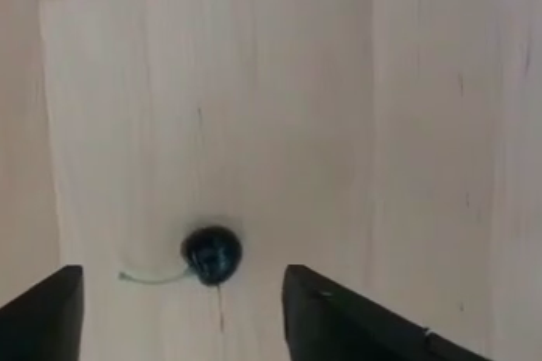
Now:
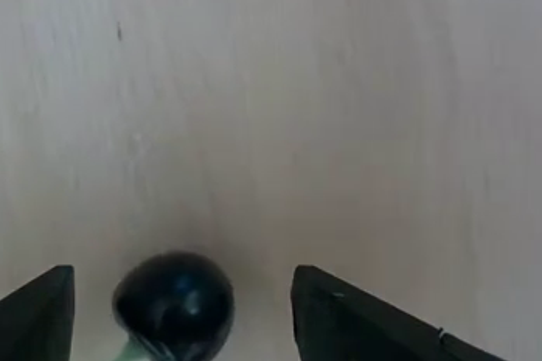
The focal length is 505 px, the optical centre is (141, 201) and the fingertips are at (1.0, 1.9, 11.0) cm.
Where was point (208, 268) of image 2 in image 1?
[230, 234]
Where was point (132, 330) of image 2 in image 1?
[190, 262]
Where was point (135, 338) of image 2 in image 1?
[192, 265]
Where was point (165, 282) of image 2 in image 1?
[208, 239]
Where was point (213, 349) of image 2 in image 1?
[229, 273]
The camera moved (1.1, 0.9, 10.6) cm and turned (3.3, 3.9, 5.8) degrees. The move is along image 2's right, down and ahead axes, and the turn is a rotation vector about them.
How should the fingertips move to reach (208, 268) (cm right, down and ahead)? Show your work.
In image 1: (230, 234)
Lens distortion: small, but there's too little parallax to triangulate reliably
Depth: about 10.6 cm
Right of the camera = (x - centre x) * depth / focal length = (208 - 141) * 10.6 / 505 = 1.4 cm
Down from the camera = (y - centre y) * depth / focal length = (268 - 201) * 10.6 / 505 = 1.4 cm
Offset = (right, down, depth) - fingertips = (1.4, 1.4, 10.6) - (1.0, 1.9, 11.0) = (0.4, -0.5, -0.4) cm
Is that point where the fingertips would close? yes
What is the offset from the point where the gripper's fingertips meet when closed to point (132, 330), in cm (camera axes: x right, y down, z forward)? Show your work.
In image 1: (190, 262)
Lens distortion: small
Without the rotation = (190, 262) rotated by (-3.3, -3.9, -5.8) degrees = (163, 288)
Parallax in y = 288 - 330 = -42 px
Pixels from centre = 288 - 201 = 87 px
Depth = (focal length * move down - pixels from centre * move ahead) / parallax = (505 * 0.9 - 87 * 10.6) / (-42) = (454.5 - 922.2) / (-42) = -467.7 / (-42) = 11.1 cm
Right of the camera = (x - centre x) * depth / focal length = (132 - 141) * 11.1 / 505 = -0.2 cm
Down from the camera = (y - centre y) * depth / focal length = (330 - 201) * 11.1 / 505 = 2.8 cm
Offset = (right, down, depth) - fingertips = (-0.2, 2.8, 11.1) - (1.0, 1.9, 11.0) = (-1.2, 0.9, 0.1) cm
Is that point where the fingertips would close? yes
